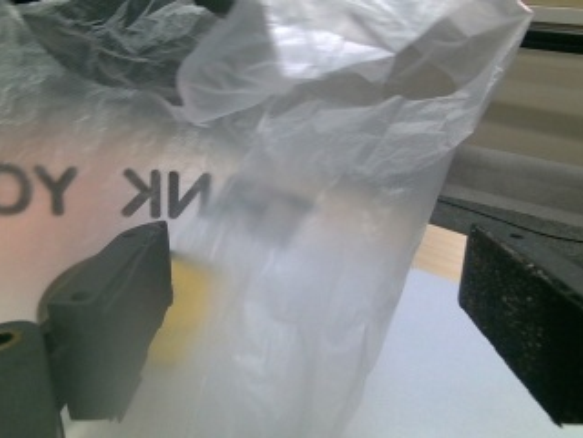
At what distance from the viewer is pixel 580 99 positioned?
1244 mm

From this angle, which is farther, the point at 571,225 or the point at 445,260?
the point at 571,225

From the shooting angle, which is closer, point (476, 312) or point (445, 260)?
point (476, 312)

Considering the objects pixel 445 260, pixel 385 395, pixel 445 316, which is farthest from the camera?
pixel 445 260

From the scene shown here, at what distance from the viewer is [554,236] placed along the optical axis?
4.752ft

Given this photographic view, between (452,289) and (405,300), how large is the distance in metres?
0.05

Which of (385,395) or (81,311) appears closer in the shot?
(81,311)

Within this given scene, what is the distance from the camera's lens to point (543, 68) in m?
1.24

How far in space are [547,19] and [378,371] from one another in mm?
1237

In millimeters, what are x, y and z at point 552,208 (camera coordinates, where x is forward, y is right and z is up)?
(1551, 1010, 39)

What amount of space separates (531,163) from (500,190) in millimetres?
251

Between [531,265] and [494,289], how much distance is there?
1.2 cm

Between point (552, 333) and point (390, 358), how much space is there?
11.03 inches

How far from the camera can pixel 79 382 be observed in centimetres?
6.6

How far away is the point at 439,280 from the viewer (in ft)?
1.31

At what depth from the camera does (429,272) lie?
1.330 ft

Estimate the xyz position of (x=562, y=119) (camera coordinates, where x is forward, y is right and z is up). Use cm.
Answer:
(129.7, 87.5, 32.1)

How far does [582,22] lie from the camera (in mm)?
1099

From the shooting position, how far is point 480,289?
0.305ft

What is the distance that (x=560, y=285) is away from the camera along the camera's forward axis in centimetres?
7.2

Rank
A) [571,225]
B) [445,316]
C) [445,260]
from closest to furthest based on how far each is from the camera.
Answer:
[445,316] → [445,260] → [571,225]

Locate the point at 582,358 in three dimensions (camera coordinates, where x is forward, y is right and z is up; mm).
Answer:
(68, 49, -24)

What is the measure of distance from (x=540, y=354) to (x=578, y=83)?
4.849 ft
